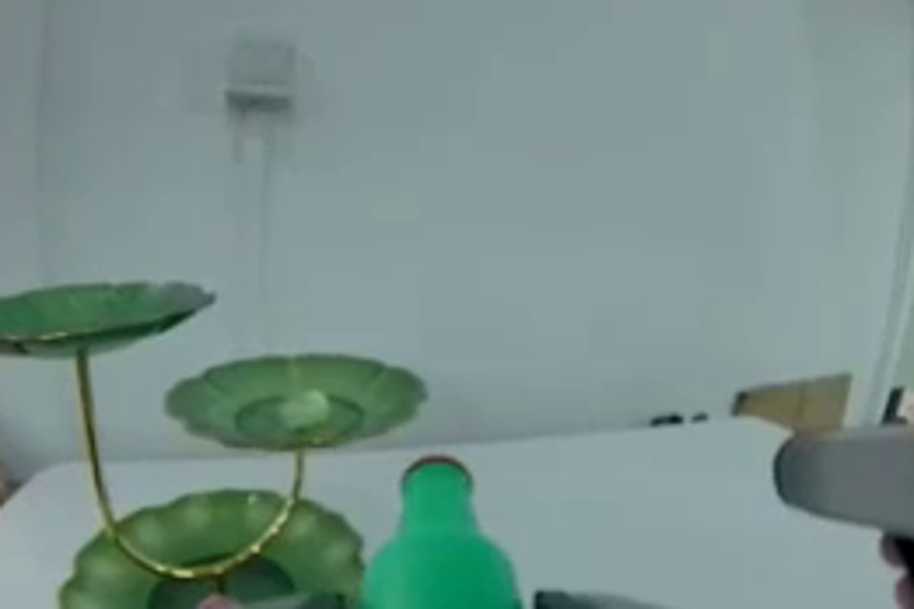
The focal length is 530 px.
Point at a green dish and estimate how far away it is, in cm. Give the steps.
Pixel: (386, 393)
Endpoints: (166, 402), (421, 402)
Apparent size = 421 - 166 = 255 px
Physical size: about 19.7 cm
Depth = focal length * physical size / apparent size = 530 * 19.7 / 255 = 40.9 cm
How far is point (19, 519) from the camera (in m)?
0.47
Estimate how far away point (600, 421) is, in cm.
97.9
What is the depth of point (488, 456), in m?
0.72
